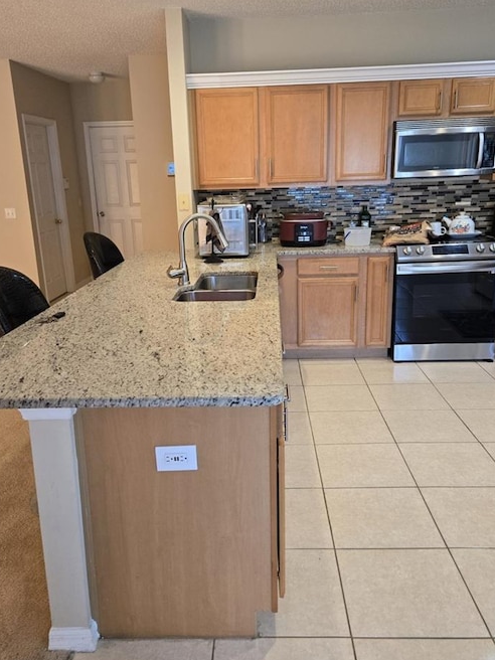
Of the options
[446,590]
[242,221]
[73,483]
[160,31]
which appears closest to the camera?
[73,483]

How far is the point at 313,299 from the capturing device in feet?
13.2

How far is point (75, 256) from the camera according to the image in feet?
22.4

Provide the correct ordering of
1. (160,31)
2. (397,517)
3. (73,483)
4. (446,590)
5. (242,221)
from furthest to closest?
(160,31)
(242,221)
(397,517)
(446,590)
(73,483)

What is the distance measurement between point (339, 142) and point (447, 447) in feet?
7.88

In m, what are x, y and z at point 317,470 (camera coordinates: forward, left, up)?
(2.61, -0.34, -0.68)

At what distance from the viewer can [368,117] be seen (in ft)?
13.0

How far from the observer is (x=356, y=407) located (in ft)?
10.8

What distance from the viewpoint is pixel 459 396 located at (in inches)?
134

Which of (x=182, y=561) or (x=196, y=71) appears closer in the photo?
(x=182, y=561)

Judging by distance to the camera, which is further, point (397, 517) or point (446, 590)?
point (397, 517)

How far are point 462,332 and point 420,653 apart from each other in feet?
9.07

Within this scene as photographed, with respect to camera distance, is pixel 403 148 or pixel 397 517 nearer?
pixel 397 517

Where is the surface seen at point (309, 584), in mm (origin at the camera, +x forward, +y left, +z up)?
(1892, -218, -895)

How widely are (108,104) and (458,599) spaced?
6509mm

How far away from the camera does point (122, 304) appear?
2.37 metres

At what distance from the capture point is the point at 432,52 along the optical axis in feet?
13.3

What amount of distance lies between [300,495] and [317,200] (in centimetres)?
271

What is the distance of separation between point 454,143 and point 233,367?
3229 millimetres

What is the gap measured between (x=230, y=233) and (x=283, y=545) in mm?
2298

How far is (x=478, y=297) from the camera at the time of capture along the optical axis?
3889mm

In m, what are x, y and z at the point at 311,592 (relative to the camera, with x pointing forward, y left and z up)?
(1.85, -0.22, -0.90)

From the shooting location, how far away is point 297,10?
387 centimetres
